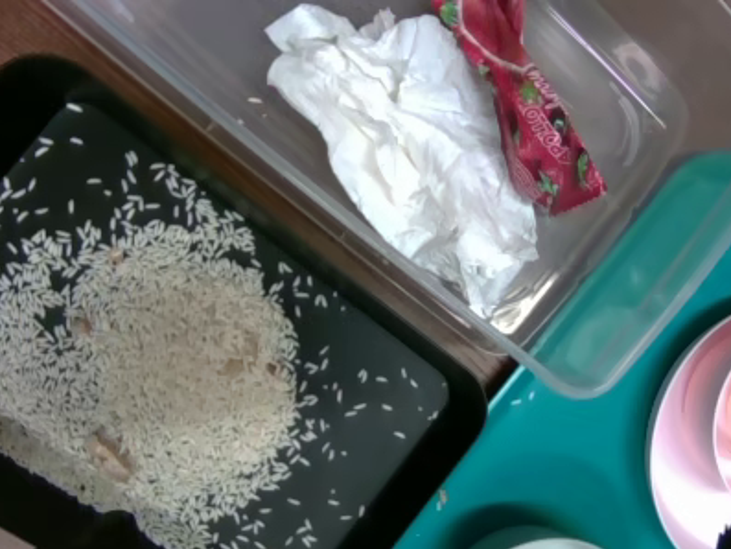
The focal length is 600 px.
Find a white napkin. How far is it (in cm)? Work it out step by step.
Pixel: (380, 81)
Edge pixels: (348, 191), (489, 91)
Size in pixels = √((489 − 348)² + (191 − 91)²) = 173 px
Physical size ≈ 8.8 cm
Depth = focal length × physical size ÷ size in pixels = 600 × 8.8 ÷ 173 = 30.5 cm
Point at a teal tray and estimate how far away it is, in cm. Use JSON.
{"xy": [551, 470], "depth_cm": 36.2}
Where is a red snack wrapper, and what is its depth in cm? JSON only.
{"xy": [555, 175], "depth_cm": 28.8}
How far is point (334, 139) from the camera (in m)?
0.28
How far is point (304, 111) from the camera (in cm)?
27.5
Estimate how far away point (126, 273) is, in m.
0.30
